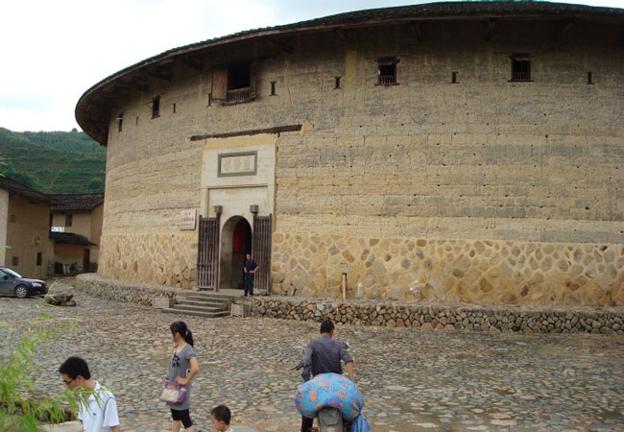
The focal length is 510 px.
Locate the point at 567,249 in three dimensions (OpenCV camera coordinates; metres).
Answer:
(6.01, 0.78, 12.02)

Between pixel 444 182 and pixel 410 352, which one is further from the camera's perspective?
pixel 444 182

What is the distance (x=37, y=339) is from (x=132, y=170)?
1576cm

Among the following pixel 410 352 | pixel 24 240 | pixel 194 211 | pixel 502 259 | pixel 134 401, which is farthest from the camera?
pixel 24 240

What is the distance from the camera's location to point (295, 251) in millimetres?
13398

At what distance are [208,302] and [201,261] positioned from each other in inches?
68.2

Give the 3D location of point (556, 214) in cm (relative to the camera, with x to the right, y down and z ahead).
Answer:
(581, -3, 1215)

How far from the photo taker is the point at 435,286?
484 inches

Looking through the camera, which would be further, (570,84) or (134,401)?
(570,84)

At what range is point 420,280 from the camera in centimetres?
1236

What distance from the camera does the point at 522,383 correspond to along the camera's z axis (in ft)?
22.3

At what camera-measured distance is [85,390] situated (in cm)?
284

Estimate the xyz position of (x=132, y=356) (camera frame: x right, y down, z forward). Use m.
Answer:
(-2.87, 2.25, 8.16)

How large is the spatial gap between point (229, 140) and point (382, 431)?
431 inches

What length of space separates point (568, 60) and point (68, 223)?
32998 mm

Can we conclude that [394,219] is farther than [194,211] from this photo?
No

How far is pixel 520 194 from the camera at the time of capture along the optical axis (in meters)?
12.2

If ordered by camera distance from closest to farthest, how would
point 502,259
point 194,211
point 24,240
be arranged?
point 502,259 → point 194,211 → point 24,240

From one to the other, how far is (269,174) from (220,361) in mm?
6871

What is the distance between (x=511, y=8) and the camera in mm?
11633

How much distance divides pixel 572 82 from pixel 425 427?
10.6 meters

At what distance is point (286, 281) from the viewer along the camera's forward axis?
13.4 meters

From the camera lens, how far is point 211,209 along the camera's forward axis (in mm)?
14797
